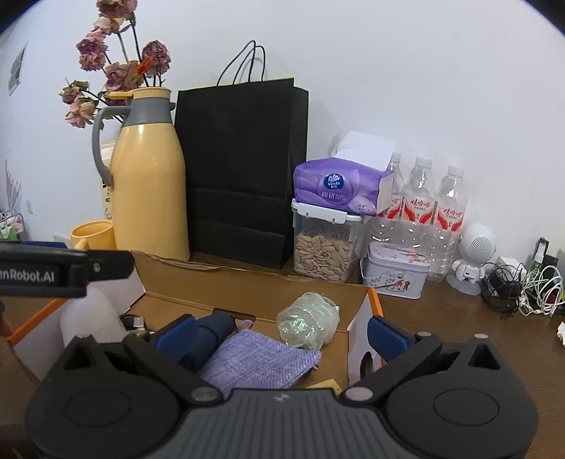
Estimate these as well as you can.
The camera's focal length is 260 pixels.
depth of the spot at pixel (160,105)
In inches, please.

About 13 in.

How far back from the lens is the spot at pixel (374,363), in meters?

0.19 m, roughly.

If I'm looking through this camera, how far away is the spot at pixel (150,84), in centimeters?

Roughly 38 cm.

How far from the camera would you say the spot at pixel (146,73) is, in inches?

It's 13 in away.

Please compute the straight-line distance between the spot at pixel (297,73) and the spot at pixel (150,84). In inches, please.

approx 11 in

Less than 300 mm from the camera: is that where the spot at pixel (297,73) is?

no

